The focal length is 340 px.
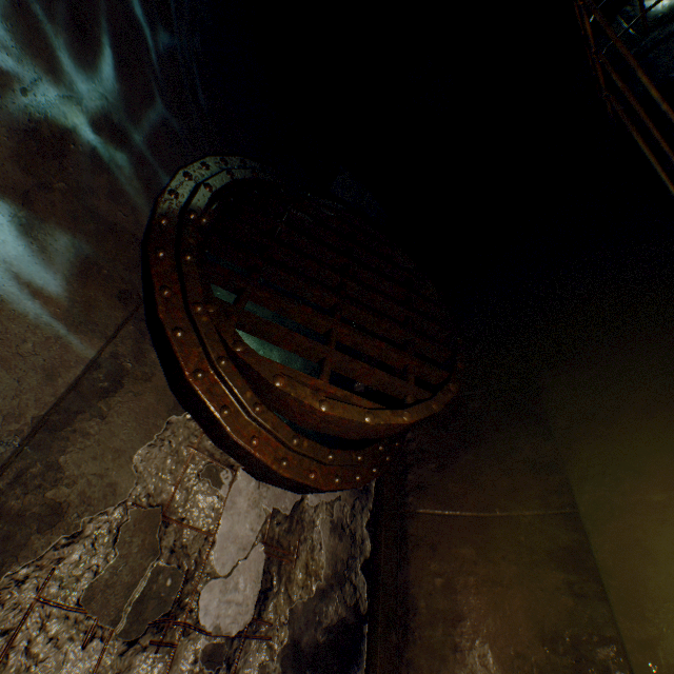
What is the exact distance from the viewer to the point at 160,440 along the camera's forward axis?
181 cm

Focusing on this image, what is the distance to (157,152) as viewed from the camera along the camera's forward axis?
2.19 meters

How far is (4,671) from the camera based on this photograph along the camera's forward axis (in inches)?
44.9

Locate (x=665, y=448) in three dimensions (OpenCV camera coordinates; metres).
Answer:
(2.49, 0.84, 2.56)

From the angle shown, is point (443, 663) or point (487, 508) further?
point (487, 508)

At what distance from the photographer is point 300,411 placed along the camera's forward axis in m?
2.09

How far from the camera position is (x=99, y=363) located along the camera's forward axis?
165cm

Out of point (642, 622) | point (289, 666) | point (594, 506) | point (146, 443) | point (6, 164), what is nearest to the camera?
point (6, 164)

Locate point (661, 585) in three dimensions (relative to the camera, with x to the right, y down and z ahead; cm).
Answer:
(209, 160, 217)

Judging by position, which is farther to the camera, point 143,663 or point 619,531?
point 619,531

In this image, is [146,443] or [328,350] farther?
[328,350]

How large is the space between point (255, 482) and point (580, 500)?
2561 millimetres

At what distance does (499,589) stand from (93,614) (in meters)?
2.62

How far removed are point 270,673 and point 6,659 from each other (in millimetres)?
1260

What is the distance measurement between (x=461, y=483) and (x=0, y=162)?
146 inches

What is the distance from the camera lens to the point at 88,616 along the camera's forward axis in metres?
1.36

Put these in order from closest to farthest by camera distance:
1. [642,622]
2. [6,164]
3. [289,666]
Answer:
[6,164]
[289,666]
[642,622]

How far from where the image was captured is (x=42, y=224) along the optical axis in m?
1.50

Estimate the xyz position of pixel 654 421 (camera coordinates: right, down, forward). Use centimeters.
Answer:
(255, 68, 270)

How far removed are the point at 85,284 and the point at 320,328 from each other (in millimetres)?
1496

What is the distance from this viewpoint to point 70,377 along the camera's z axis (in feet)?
5.02

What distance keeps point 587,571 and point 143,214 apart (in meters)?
3.77

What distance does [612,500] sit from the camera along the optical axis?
258 cm
